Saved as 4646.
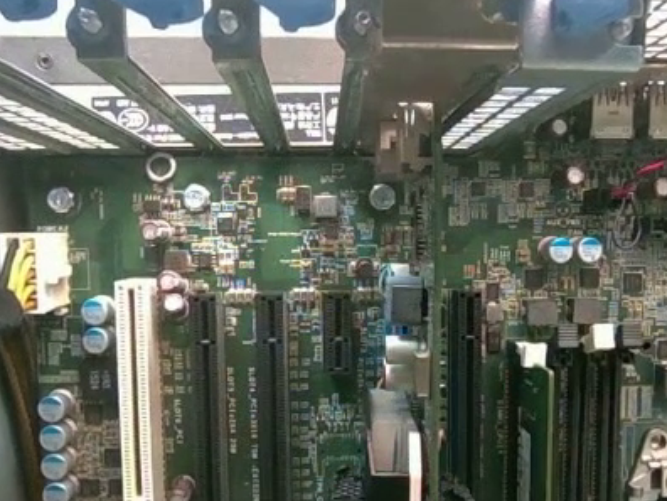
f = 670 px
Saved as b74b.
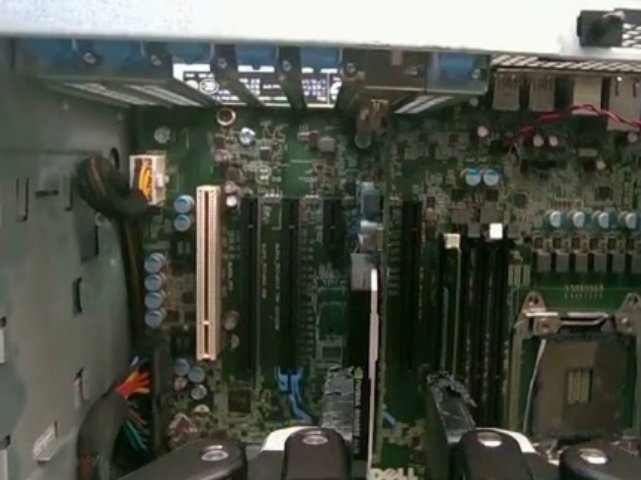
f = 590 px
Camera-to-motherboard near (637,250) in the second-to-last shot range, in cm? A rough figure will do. ~22cm
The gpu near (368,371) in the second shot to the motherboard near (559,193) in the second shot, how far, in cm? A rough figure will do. ~15cm
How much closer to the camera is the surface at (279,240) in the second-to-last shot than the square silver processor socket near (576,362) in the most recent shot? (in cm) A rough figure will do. 10cm
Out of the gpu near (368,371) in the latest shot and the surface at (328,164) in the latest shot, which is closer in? the gpu near (368,371) in the latest shot
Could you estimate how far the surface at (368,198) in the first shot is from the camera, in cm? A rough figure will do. ~21cm
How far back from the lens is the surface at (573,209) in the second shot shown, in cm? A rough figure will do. ~30cm
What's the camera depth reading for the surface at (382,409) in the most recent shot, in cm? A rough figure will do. ~32cm
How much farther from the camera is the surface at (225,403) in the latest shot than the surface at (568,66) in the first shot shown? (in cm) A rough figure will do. 21cm
